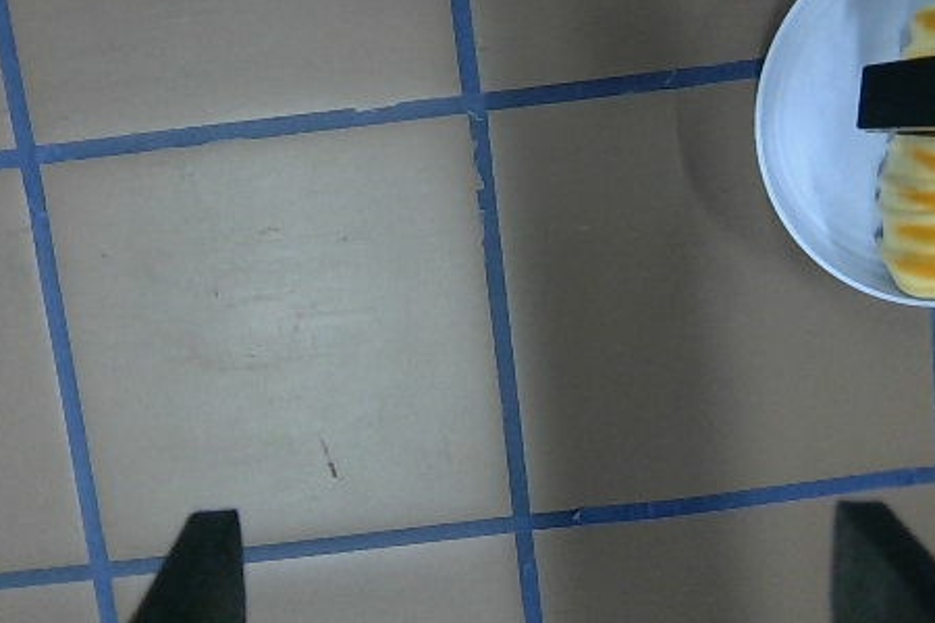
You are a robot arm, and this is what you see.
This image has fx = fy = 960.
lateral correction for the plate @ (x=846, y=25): Right: 19 centimetres.
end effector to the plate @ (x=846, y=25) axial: 36 centimetres.
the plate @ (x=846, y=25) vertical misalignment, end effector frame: Up: 10 centimetres.
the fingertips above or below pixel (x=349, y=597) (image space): Above.
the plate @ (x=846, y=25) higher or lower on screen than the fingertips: Higher.
